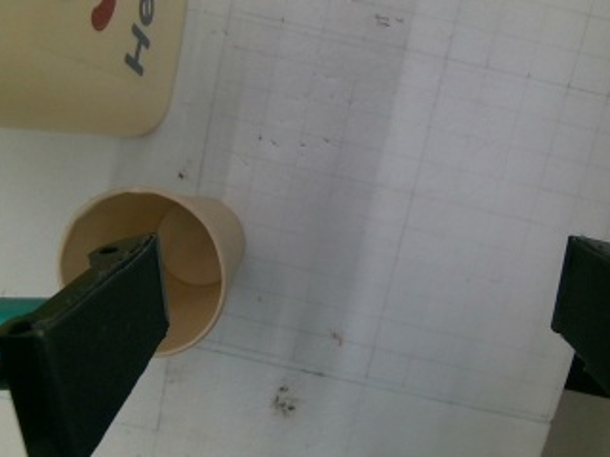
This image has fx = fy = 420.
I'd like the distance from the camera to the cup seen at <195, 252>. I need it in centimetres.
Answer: 25.4 centimetres.
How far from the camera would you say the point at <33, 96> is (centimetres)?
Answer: 13.6 centimetres.
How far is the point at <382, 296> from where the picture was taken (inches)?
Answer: 9.9 inches.
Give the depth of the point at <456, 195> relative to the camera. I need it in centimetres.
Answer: 24.2 centimetres.
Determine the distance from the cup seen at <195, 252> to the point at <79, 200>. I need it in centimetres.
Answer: 7.8 centimetres.
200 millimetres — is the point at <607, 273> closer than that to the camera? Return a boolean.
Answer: True
